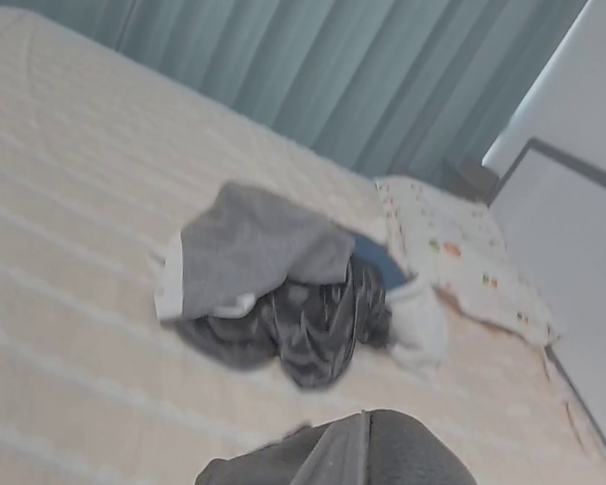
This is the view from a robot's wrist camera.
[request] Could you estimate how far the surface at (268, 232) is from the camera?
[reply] about 47.8cm
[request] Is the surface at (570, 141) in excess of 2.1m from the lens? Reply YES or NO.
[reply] NO
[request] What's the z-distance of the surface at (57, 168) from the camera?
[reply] about 53.3cm
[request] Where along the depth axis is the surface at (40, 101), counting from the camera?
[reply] about 66.8cm
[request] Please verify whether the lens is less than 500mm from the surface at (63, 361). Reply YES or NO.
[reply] YES
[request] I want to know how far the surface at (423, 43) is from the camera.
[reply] about 137.2cm
